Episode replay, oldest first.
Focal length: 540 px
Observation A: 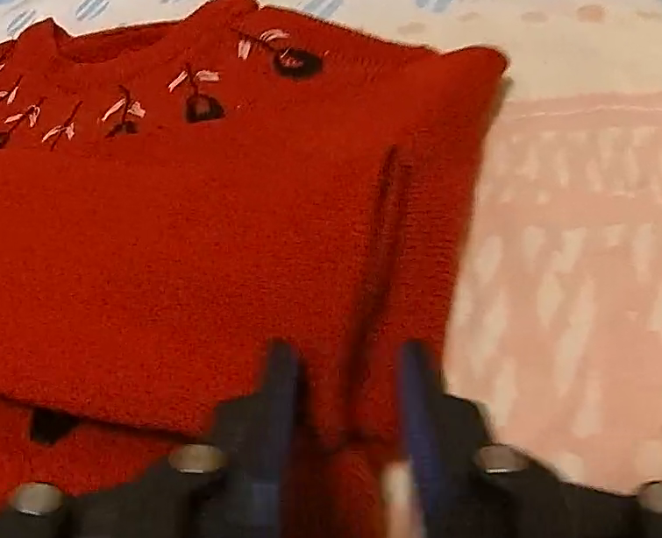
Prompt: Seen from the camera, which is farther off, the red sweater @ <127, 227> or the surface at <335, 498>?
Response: Depth comparison of the red sweater @ <127, 227> and the surface at <335, 498>: the farther is the red sweater @ <127, 227>.

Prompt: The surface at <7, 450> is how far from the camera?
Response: Judging by eye, the surface at <7, 450> is 5.4 in from the camera.

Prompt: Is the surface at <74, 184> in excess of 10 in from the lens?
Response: No.

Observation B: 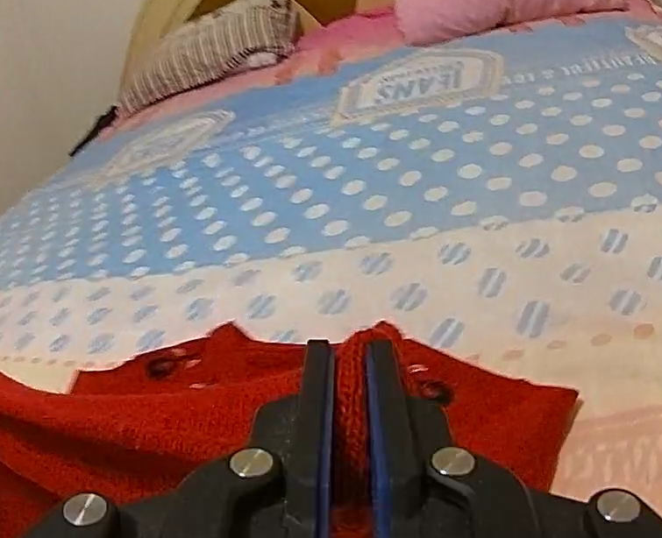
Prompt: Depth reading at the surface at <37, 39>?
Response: Looking through the camera, the surface at <37, 39> is about 78.0 in away.

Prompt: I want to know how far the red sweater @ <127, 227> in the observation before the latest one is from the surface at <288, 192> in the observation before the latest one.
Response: The direct distance between the red sweater @ <127, 227> in the observation before the latest one and the surface at <288, 192> in the observation before the latest one works out to 2.3 in.

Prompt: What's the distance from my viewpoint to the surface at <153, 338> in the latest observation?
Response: The camera sees the surface at <153, 338> in the latest observation at a depth of 20.9 in.

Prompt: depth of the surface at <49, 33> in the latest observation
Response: The camera's distance to the surface at <49, 33> in the latest observation comes out to 76.7 in.

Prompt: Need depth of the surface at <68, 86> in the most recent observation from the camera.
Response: The surface at <68, 86> in the most recent observation has a depth from the camera of 82.0 in.

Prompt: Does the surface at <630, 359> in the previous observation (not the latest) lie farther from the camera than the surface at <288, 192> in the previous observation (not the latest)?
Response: No.

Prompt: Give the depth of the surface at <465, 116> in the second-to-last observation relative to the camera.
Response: Seen from the camera, the surface at <465, 116> in the second-to-last observation lies at a depth of 7.5 in.

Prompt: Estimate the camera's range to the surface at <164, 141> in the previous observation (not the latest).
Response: Relative to the camera, the surface at <164, 141> in the previous observation (not the latest) sits at a depth of 8.7 in.

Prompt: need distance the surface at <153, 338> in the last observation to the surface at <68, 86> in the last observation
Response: The distance separating the surface at <153, 338> in the last observation and the surface at <68, 86> in the last observation is roughly 79.7 in.

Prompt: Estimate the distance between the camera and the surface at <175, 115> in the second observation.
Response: In camera coordinates, the surface at <175, 115> in the second observation has a depth of 54.0 in.

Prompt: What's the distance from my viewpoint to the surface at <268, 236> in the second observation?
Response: The distance from the camera to the surface at <268, 236> in the second observation is 25.2 in.

